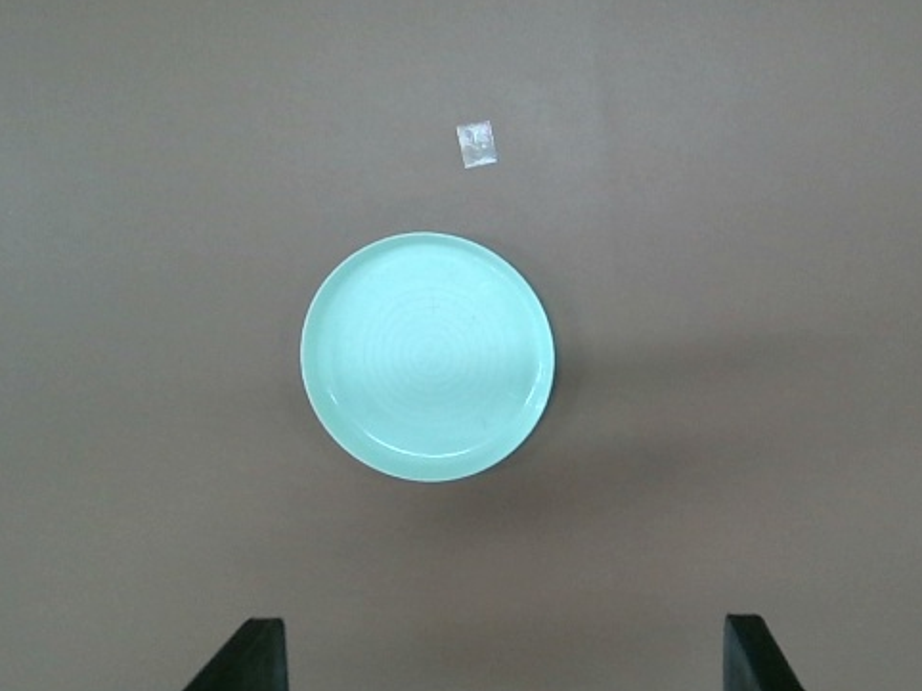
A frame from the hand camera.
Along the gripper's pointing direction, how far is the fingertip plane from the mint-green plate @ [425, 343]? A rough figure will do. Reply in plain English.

The approach-axis offset between the TCP and the mint-green plate is 39 centimetres.

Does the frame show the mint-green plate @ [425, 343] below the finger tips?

No.

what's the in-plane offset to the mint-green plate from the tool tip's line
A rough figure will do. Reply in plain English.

Centering the claw on the mint-green plate means moving it 8 centimetres to the left and 3 centimetres up.

